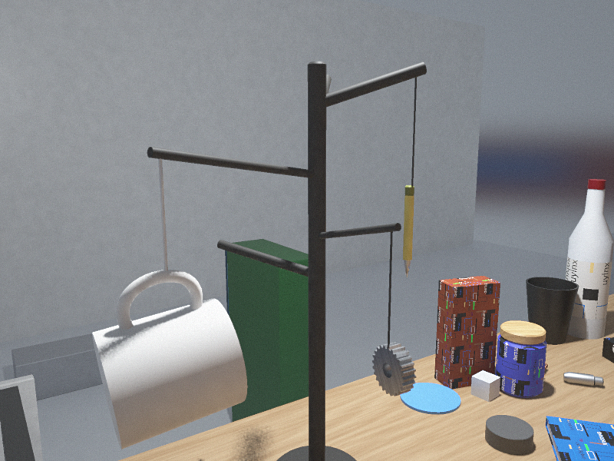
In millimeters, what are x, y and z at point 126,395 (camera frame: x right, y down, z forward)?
(-125, 114, 354)

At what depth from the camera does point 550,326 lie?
0.945 meters

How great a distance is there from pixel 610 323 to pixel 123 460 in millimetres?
966

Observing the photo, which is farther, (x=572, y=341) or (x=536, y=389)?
(x=572, y=341)

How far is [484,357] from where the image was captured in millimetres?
796

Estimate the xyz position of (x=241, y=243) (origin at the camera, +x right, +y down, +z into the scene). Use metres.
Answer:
(-0.276, 0.053, 2.157)

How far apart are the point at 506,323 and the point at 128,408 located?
61.3cm

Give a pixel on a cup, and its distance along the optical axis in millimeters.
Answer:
(551,306), 934 millimeters

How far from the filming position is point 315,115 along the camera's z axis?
49.6 centimetres

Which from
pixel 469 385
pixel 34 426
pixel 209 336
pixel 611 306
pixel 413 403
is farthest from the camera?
pixel 34 426

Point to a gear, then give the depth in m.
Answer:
(394, 369), 0.434 m

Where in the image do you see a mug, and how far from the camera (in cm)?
[168,363], 37.0 cm

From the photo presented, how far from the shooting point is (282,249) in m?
2.037

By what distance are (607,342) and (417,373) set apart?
1.130ft

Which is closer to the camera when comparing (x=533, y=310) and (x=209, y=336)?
(x=209, y=336)

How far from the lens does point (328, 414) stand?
71.8 centimetres

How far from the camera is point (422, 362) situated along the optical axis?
0.883 meters

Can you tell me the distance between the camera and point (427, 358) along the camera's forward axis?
0.898 meters

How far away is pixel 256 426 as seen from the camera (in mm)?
688

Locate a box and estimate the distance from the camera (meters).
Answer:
(466,329), 0.776 meters

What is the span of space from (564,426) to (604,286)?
1.337 ft
